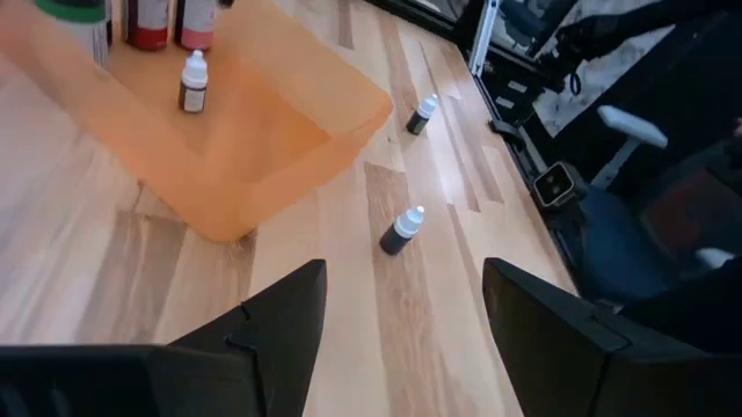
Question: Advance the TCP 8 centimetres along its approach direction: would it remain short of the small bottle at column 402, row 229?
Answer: yep

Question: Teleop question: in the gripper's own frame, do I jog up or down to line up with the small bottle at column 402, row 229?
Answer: down

